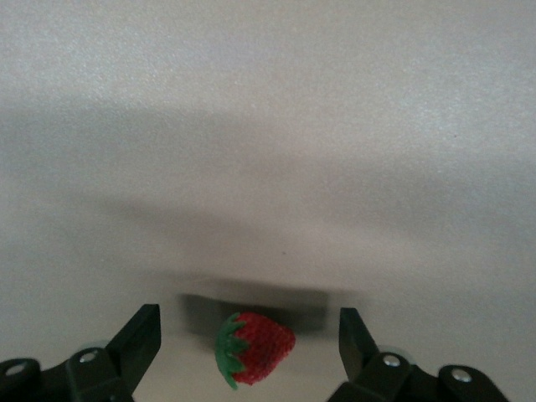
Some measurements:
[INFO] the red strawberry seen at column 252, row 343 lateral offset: 0.1 inches to the right
